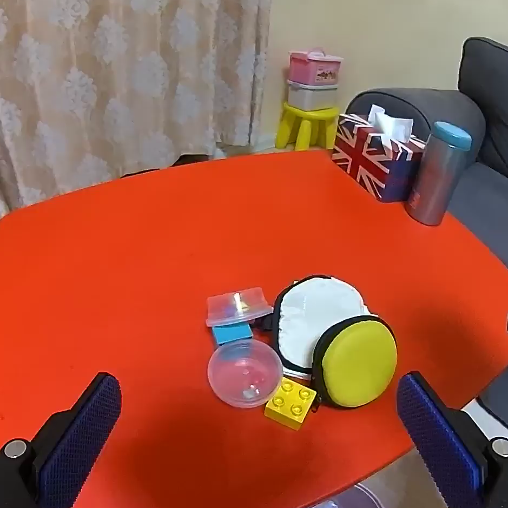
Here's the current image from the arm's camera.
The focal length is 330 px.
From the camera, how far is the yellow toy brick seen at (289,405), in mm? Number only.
248

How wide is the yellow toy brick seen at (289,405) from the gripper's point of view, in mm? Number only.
29

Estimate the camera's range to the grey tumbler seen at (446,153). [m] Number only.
0.390

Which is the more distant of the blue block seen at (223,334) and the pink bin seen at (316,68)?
pink bin

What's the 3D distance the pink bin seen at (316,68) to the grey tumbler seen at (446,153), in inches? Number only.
46.9

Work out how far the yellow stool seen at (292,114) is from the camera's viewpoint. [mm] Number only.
1515

